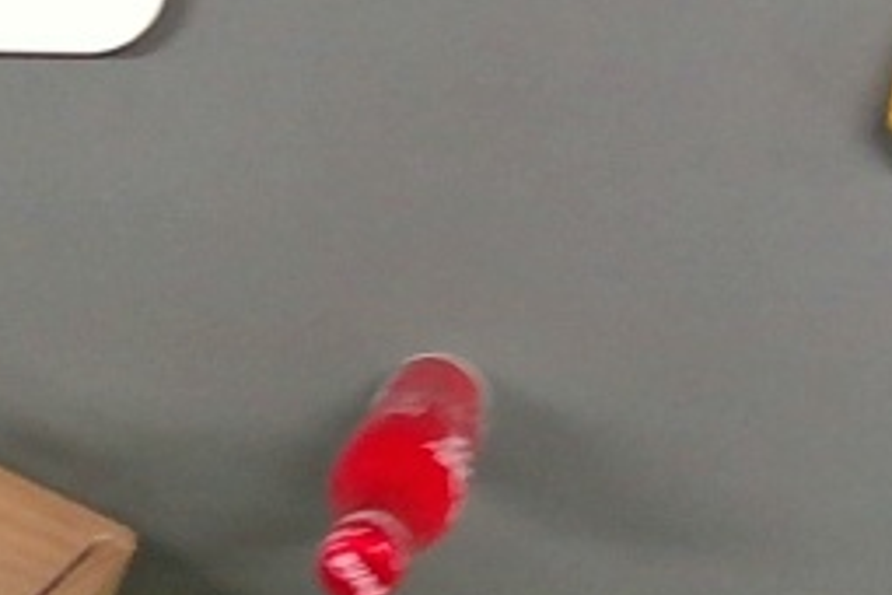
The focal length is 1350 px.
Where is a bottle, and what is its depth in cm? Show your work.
Position in the image: (407, 463)
Edge pixels: (344, 446), (456, 516)
Apparent size = sqrt((456 - 344)^2 + (516 - 446)^2) = 132 px
Actual size ≈ 5.3 cm
Depth = focal length * actual size / apparent size = 1350 * 5.3 / 132 = 54.2 cm
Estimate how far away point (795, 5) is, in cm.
60.4
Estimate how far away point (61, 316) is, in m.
0.631
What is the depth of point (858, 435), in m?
0.642
